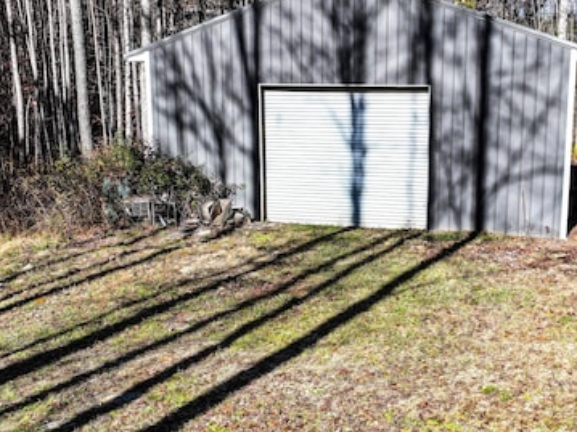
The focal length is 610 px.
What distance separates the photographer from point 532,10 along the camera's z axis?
74.9 ft

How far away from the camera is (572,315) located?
5331 millimetres

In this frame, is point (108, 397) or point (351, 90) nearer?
point (108, 397)

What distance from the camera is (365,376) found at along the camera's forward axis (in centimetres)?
441

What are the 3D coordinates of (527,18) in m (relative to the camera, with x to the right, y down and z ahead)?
(9.37, -7.73, 23.18)

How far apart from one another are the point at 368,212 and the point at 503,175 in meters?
2.16

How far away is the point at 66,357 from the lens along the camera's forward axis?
5.14 meters

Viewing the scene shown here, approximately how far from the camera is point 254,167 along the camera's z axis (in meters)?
10.0

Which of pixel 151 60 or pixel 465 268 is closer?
pixel 465 268

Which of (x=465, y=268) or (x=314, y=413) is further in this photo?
(x=465, y=268)

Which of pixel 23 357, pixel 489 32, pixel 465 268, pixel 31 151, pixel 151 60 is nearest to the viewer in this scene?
pixel 23 357

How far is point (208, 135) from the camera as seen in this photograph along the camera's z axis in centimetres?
1025

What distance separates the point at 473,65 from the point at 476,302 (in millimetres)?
4230

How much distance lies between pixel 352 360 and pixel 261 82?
6.14 meters

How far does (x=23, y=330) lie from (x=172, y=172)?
183 inches

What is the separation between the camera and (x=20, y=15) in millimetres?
20641

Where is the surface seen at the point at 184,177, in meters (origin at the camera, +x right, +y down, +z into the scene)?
(-1.69, -0.63, 10.18)

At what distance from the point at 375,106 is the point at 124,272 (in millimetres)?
4474

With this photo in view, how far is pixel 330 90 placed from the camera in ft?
31.5

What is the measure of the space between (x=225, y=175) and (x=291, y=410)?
6616mm

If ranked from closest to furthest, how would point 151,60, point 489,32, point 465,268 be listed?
point 465,268
point 489,32
point 151,60

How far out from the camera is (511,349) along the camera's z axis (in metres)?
4.70

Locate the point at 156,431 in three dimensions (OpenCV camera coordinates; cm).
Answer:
(-80, 133, 382)
